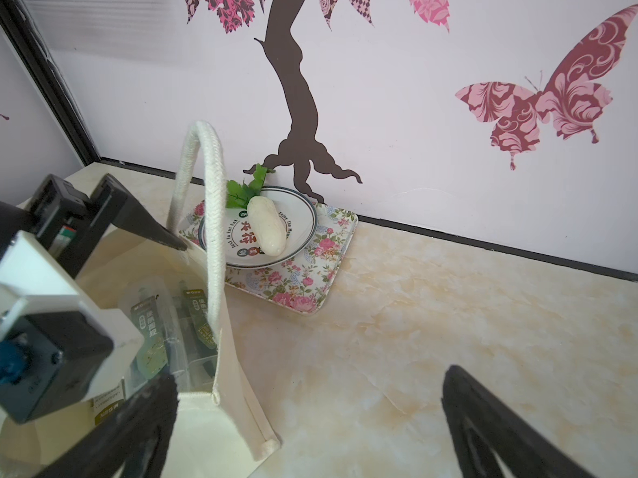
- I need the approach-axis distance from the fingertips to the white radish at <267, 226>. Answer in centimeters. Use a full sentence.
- Measured along the approach axis, the fingertips are short of the white radish at <267, 226> by 32.1 centimeters.
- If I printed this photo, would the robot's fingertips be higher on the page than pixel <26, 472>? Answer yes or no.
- Yes.
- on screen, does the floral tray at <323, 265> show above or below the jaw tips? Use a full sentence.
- The floral tray at <323, 265> appears above the jaw tips in the photo.
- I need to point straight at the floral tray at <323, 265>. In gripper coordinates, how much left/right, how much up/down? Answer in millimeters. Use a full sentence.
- The sideways and vertical offset from the gripper's axis to the floral tray at <323, 265> is 17 millimeters to the right and 148 millimeters down.
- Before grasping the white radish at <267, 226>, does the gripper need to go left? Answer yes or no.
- Yes
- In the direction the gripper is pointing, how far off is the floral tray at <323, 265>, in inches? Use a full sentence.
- Along where the gripper points, the separation between its tips and the floral tray at <323, 265> is 11.7 inches.
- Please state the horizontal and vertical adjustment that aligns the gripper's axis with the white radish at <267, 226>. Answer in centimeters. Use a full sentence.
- The alignment correction needed for the white radish at <267, 226> in the gripper's frame is 6.9 centimeters to the left and 9.6 centimeters down.
